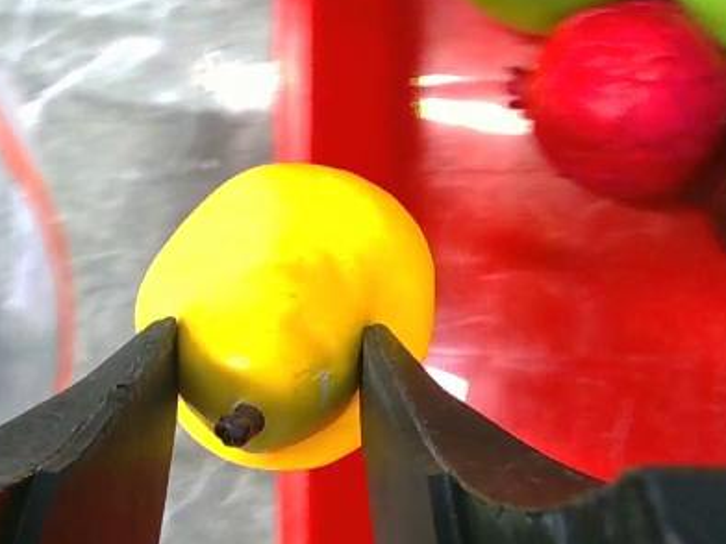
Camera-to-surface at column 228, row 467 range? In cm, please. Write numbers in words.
thirty-seven centimetres

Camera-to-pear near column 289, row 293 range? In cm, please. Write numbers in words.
thirteen centimetres

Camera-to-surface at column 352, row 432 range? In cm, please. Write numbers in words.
sixteen centimetres

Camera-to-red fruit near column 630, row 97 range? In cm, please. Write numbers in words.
twenty-three centimetres

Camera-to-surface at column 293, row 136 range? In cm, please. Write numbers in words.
twenty-six centimetres

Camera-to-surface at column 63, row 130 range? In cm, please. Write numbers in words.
thirty-nine centimetres

